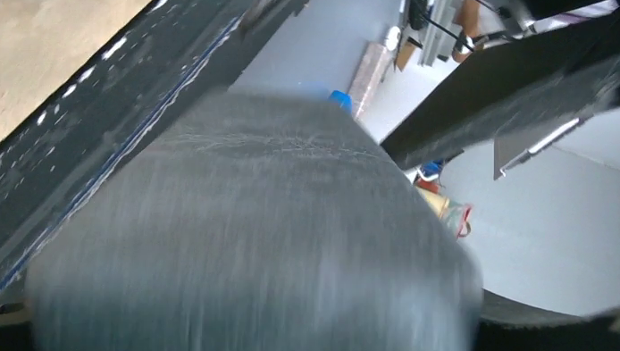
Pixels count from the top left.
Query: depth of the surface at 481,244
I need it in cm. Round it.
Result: Around 257 centimeters.
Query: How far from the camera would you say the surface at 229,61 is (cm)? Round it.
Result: Depth: 33 centimeters.
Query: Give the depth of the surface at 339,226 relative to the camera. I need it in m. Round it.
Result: Approximately 0.06 meters.
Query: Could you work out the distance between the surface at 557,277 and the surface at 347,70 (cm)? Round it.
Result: That's roughly 246 centimeters.
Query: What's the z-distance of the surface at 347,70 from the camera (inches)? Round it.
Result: It's roughly 26 inches from the lens.
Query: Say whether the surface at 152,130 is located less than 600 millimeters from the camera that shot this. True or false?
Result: true
